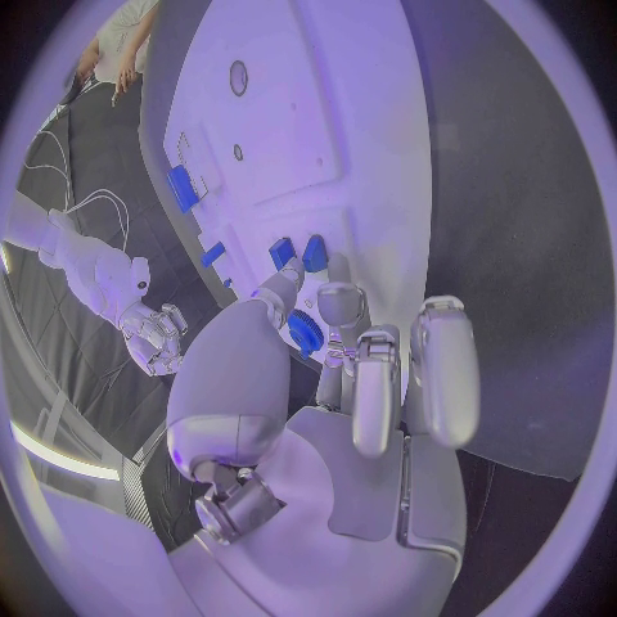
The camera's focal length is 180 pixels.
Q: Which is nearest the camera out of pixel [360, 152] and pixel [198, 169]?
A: pixel [360, 152]
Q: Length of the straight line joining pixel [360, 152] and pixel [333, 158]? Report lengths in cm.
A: 1.7 cm
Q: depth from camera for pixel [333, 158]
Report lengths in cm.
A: 8.8 cm
